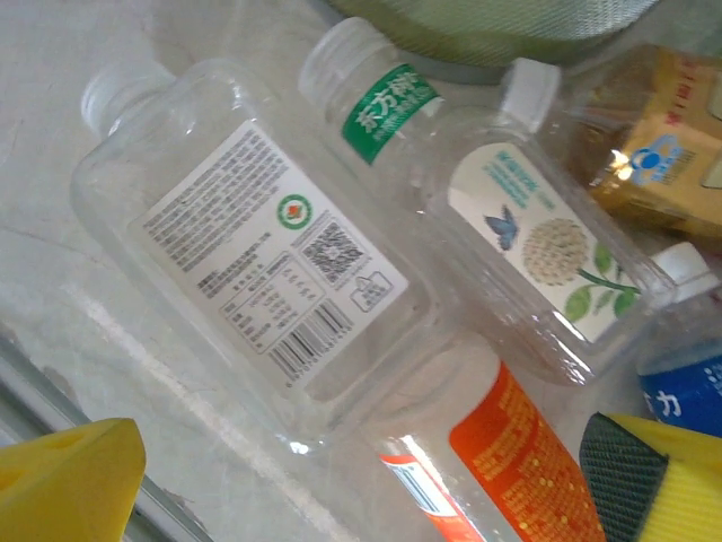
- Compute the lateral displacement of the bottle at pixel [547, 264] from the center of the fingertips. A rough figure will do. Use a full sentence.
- Laterally, the bottle at pixel [547, 264] lies away from the gripper tips by 7 centimetres right.
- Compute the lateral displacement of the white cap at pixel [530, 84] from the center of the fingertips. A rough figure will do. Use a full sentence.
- Laterally, the white cap at pixel [530, 84] lies away from the gripper tips by 7 centimetres right.
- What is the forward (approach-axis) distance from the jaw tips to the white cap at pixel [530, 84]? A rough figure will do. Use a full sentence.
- Along the tool axis, the white cap at pixel [530, 84] sits beyond the tool tip by 12 centimetres.
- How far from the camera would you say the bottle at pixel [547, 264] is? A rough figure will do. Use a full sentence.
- The bottle at pixel [547, 264] has a depth from the camera of 15 centimetres.
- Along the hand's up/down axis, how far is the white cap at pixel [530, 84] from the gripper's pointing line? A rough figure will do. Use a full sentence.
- To line the gripper up with the white cap at pixel [530, 84] in its own frame, it must move 6 centimetres up.
